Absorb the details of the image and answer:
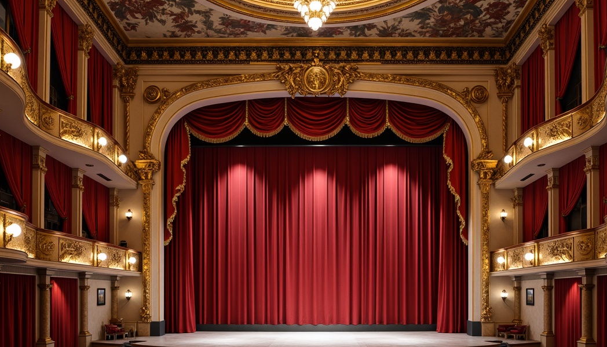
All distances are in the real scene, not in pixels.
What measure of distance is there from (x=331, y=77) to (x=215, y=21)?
12.2ft

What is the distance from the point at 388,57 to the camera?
67.5ft

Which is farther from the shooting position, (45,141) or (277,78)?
(277,78)

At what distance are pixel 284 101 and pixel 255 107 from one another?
916 mm

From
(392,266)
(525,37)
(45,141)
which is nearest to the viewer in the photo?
(45,141)

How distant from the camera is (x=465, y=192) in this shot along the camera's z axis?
69.8ft

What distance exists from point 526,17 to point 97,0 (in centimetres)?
1113

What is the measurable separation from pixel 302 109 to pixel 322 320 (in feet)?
22.7

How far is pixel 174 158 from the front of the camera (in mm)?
21376

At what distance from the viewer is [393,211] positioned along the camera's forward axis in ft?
75.7

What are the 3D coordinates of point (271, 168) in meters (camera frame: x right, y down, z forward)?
(-1.08, -0.18, 23.44)

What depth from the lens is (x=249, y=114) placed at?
21.5 meters

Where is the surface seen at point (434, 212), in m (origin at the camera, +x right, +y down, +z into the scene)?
(4.31, 1.27, 22.85)

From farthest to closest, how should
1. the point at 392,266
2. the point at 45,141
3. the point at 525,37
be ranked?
the point at 392,266 > the point at 525,37 > the point at 45,141

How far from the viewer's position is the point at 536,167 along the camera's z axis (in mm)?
16892

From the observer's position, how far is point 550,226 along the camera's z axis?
16817 mm

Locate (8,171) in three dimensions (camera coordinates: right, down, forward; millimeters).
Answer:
(-5697, -46, 13575)

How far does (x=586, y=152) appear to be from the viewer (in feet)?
48.4

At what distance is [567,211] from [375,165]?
8.28 m

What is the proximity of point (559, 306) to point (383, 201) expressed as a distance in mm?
7702

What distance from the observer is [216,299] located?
2278 cm

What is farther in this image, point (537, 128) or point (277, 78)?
point (277, 78)
